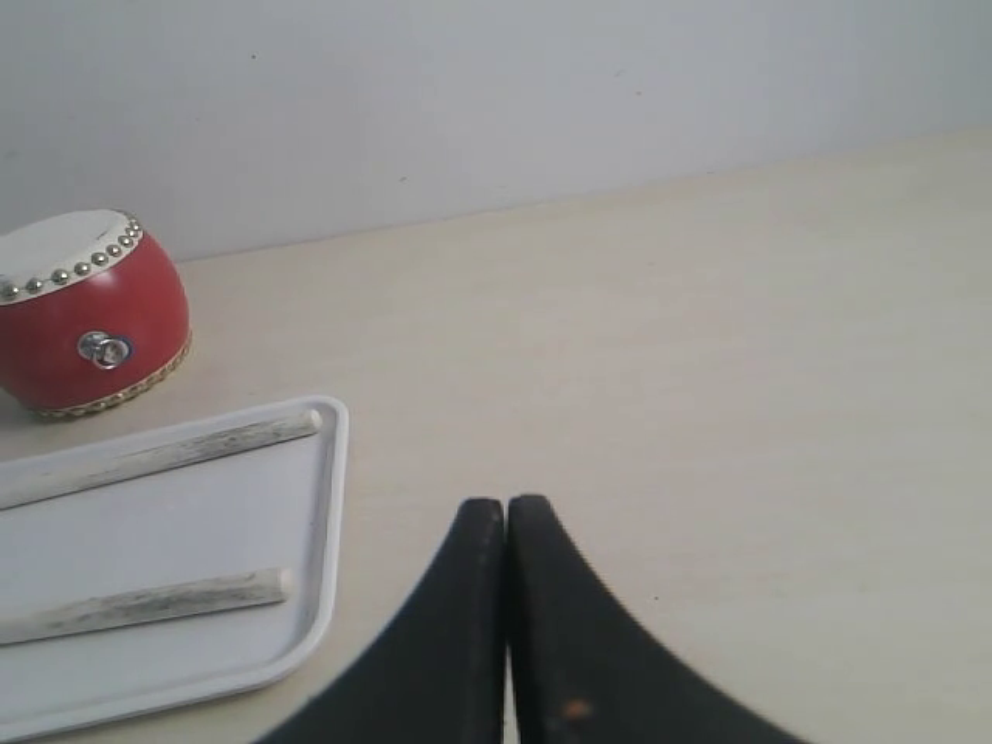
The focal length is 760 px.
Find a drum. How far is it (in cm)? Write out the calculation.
Pixel: (92, 315)
Edges: (96, 210), (96, 413)
Size in the image = 413 − 210 = 203 px
Actual size ≈ 14.0 cm
Depth = focal length × actual size / size in the image = 760 × 14.0 / 203 = 52.4 cm
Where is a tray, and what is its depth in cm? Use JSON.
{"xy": [329, 513], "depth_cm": 38.0}
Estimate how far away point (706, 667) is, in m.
0.287
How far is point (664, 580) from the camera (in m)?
0.322
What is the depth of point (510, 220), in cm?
65.0
